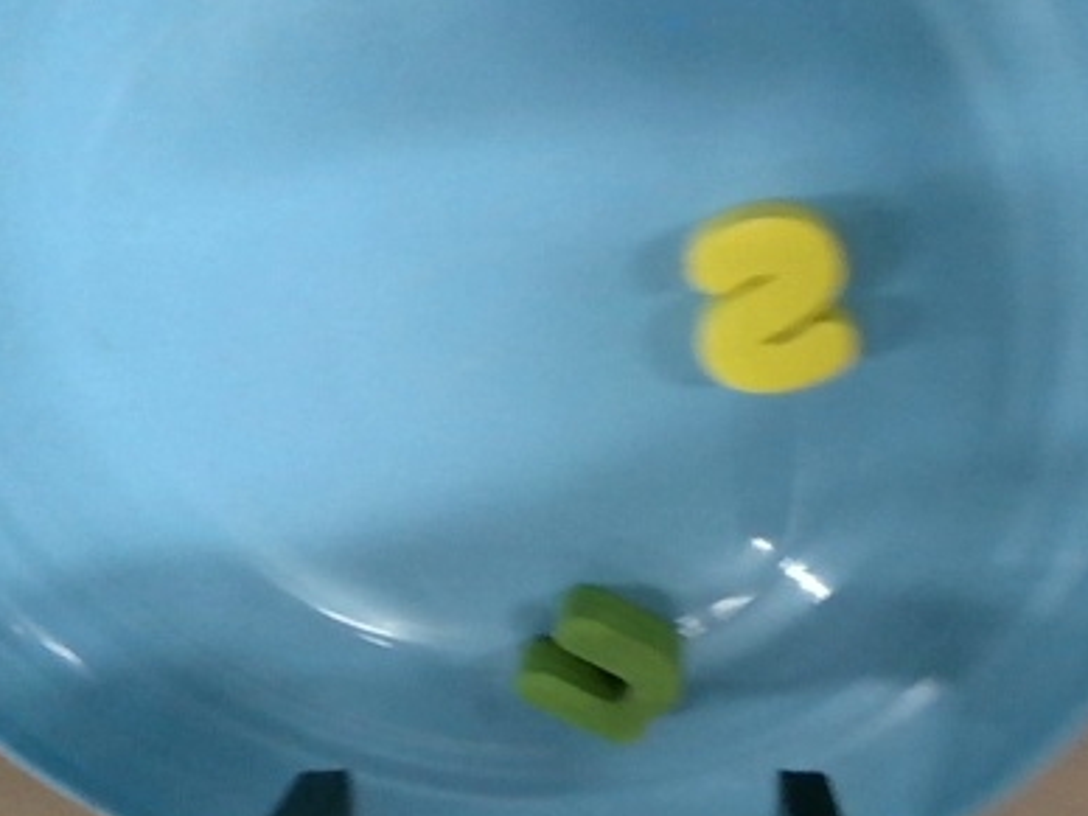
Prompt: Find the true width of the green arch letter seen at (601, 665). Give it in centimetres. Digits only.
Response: 2.3

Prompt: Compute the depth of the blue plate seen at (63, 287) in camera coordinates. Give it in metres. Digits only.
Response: 0.152

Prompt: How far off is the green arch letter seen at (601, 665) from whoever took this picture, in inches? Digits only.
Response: 6.9

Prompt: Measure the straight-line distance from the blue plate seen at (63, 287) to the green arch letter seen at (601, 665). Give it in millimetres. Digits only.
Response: 98

